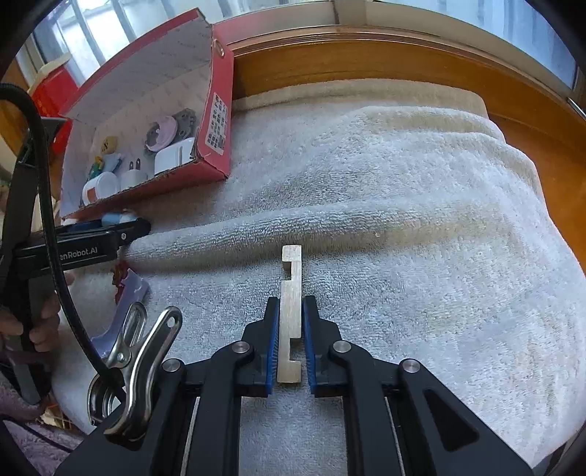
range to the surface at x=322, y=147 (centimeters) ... 18
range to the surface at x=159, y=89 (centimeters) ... 21
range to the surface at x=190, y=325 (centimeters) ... 13
